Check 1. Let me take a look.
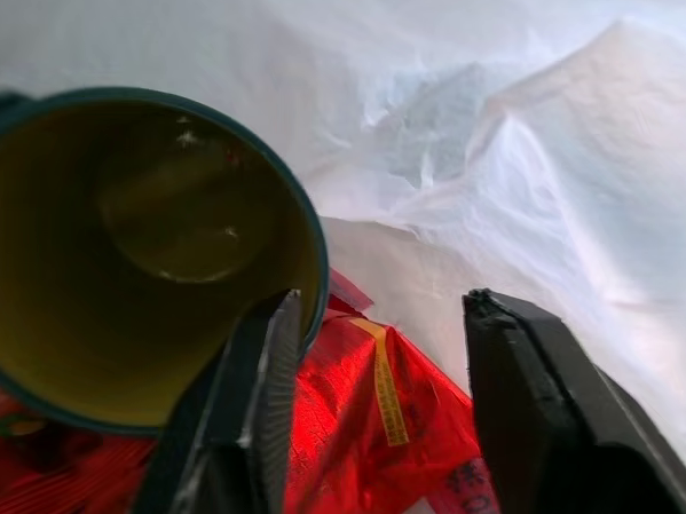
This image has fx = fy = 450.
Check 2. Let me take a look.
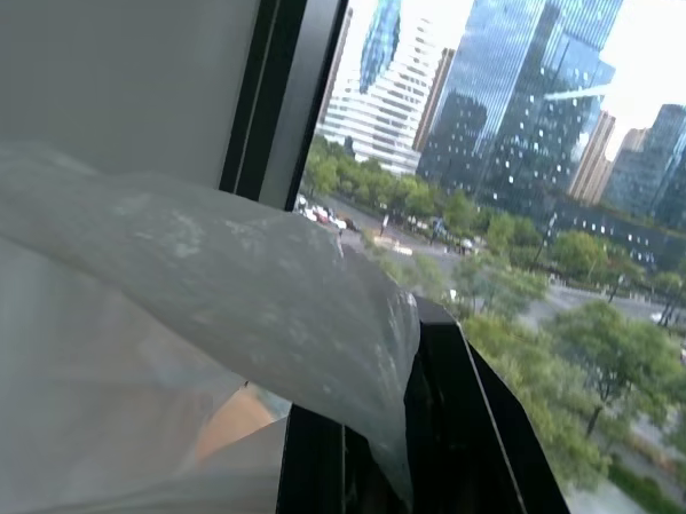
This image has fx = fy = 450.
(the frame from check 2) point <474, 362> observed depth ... 69 millimetres
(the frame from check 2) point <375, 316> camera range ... 71 millimetres
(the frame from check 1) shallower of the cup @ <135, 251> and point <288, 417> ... point <288, 417>
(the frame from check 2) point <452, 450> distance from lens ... 61 millimetres
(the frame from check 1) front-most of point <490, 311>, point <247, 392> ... point <247, 392>
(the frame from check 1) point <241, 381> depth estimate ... 67 millimetres
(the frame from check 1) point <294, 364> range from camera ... 88 millimetres
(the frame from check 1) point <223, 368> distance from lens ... 69 millimetres
